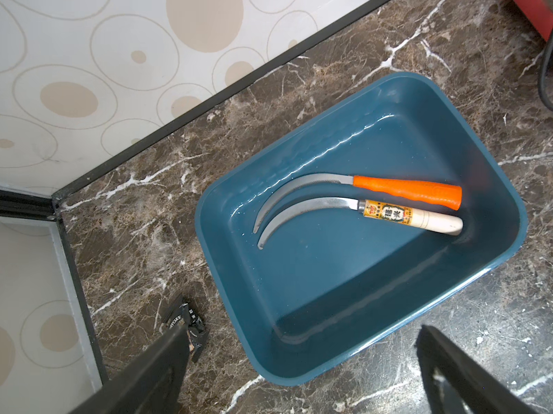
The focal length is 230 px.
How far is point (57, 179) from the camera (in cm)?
41.5
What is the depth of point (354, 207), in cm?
33.1
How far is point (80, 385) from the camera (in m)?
0.373
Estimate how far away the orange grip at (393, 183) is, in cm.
30.1
